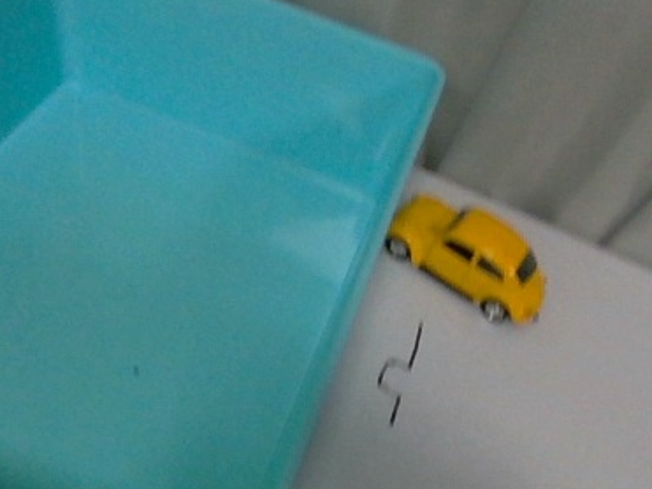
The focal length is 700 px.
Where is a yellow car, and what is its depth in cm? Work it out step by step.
Position in the image: (470, 247)
Edges: (453, 285), (498, 218)
Apparent size = sqrt((498 - 453)^2 + (285 - 218)^2) = 81 px
Real size: about 4.7 cm
Depth = focal length * real size / apparent size = 700 * 4.7 / 81 = 40.6 cm
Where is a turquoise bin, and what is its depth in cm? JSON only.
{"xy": [76, 208], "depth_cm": 40.2}
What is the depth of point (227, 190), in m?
0.435
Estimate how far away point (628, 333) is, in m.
0.446
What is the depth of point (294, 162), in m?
0.454
